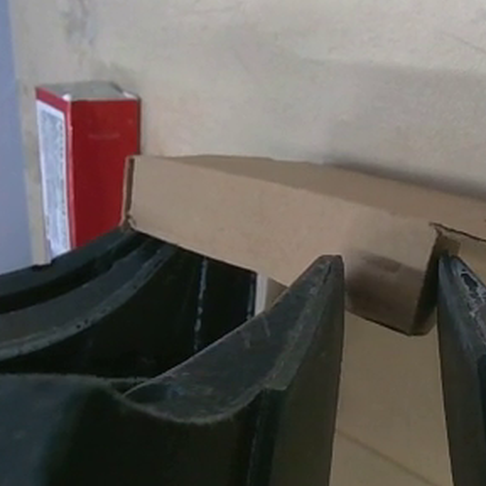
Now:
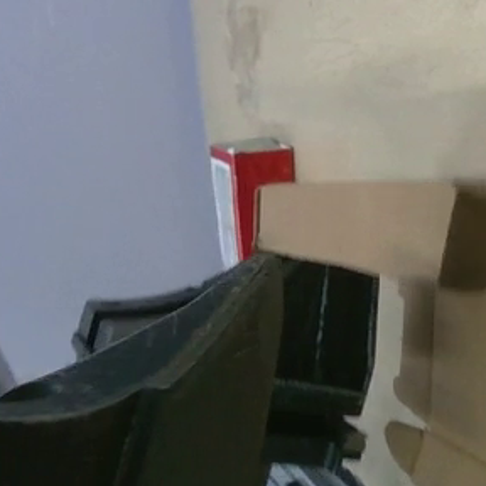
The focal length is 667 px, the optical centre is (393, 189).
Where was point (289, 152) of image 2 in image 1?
[135, 103]
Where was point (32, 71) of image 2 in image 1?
out of view
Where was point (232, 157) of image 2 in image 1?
[67, 105]
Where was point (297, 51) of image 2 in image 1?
out of view
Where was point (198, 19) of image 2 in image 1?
out of view
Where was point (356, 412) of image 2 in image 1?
hidden
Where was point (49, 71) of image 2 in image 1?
out of view
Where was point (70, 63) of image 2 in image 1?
out of view
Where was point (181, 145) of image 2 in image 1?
out of view
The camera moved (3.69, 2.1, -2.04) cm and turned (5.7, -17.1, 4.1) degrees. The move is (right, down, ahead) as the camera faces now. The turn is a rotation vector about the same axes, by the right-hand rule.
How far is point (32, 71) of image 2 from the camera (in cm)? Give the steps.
Match in image 1: out of view, so can't triangulate
Depth ≈ 59.4 cm
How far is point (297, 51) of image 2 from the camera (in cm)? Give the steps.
Match in image 1: out of view, so can't triangulate
Depth ≈ 41.5 cm
